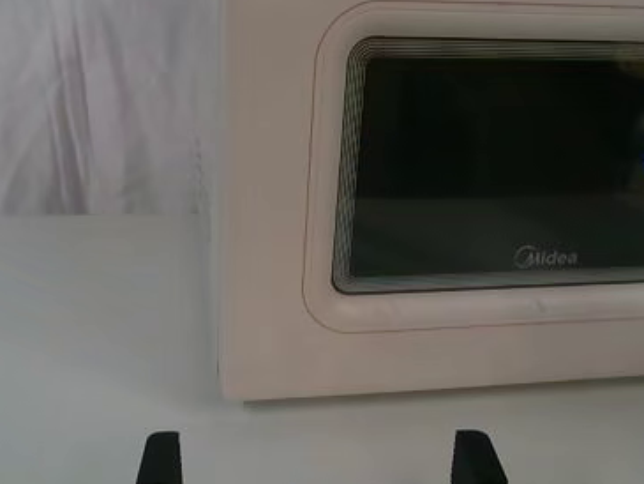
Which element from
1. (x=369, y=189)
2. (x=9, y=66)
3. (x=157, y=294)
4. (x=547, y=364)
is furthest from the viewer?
(x=9, y=66)

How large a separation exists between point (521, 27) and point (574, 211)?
0.338 ft

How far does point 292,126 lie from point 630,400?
254 mm

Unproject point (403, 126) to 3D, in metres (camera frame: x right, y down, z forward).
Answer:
(0.036, -0.052, 0.315)

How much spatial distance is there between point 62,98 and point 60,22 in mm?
69

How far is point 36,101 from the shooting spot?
0.628 meters

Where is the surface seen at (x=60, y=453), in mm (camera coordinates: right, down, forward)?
(-128, 103, 337)

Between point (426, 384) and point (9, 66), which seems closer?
point (426, 384)

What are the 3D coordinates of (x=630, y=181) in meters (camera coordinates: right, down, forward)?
(0.154, -0.031, 0.359)

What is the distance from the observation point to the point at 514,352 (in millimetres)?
382

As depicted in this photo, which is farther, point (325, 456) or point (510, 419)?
point (510, 419)

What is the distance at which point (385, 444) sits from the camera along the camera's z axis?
1.173ft

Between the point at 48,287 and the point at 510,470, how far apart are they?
33.0cm

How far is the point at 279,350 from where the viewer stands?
13.73 inches

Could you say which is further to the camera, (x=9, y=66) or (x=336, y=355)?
(x=9, y=66)

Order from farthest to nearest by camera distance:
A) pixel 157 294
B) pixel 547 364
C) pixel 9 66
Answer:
pixel 9 66
pixel 157 294
pixel 547 364

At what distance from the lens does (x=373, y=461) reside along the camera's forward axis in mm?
345

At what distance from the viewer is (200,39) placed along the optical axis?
630 mm

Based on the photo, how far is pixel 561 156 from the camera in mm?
343

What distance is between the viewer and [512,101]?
1.060 ft

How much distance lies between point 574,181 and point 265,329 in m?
0.168

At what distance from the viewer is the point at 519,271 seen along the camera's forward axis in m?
0.368

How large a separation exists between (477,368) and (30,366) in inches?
9.99
